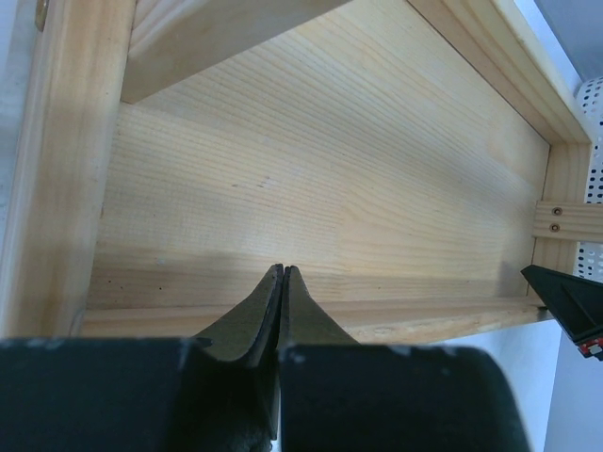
(1) How much farther away does pixel column 536, row 46 sit than pixel column 366, row 23, in inches? A rough figure will do. Just the number.
Solution: 2
(2) Say how far pixel column 353, row 69 is from pixel column 496, row 318. Report lengths in inches. A rough figure will do. Just the number.
Solution: 9
(3) What's the depth to pixel column 538, row 261, in inches? A rough figure will do. Just the number.
Solution: 19
(4) If you measured from the camera, would pixel column 496, row 318 or pixel column 171, row 171 be closer?
Solution: pixel column 171, row 171
